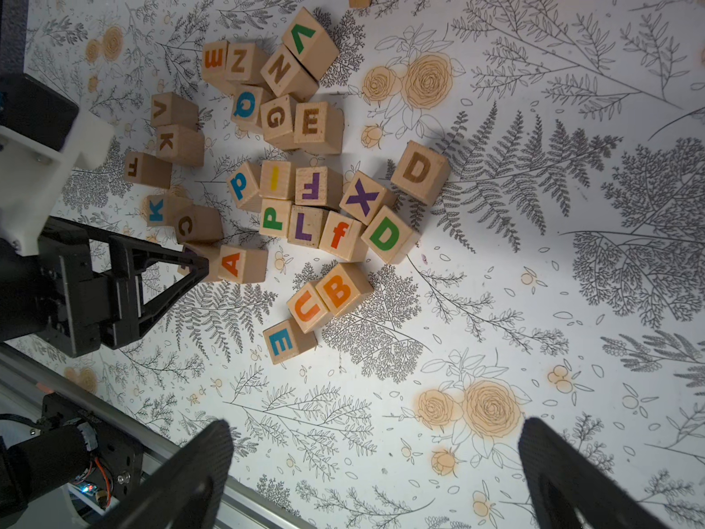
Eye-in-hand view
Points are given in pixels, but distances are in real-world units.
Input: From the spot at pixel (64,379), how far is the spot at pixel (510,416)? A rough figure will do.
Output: 574 mm
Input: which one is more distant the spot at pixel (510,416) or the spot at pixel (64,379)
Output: the spot at pixel (64,379)
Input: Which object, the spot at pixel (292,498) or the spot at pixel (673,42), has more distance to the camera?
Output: the spot at pixel (292,498)
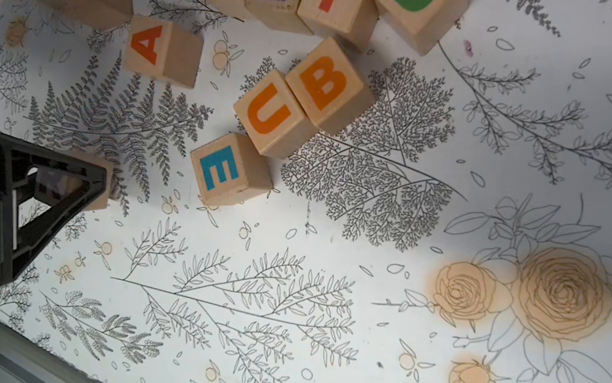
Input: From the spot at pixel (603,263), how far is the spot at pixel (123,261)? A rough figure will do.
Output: 268 mm
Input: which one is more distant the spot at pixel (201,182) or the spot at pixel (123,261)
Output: the spot at pixel (123,261)
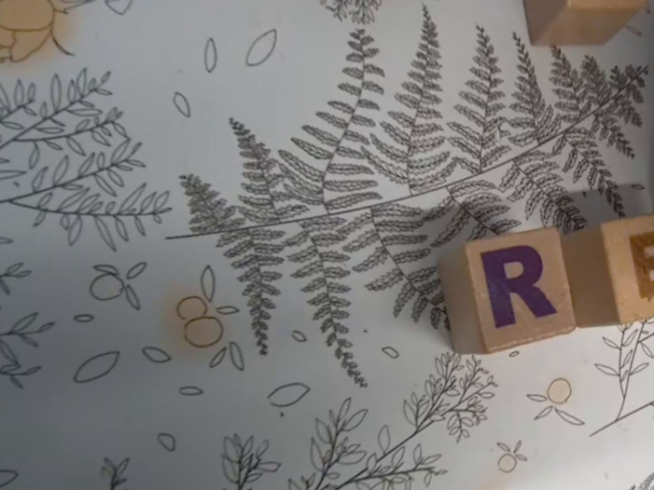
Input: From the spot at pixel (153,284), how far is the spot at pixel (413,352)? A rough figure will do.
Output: 71 mm
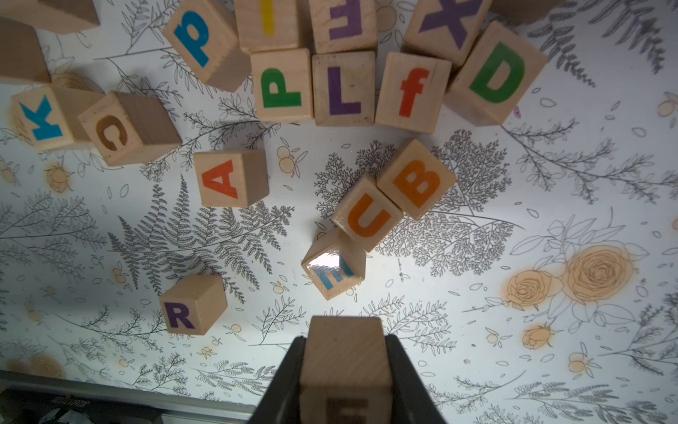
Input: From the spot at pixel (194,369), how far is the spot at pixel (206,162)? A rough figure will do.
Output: 198 mm
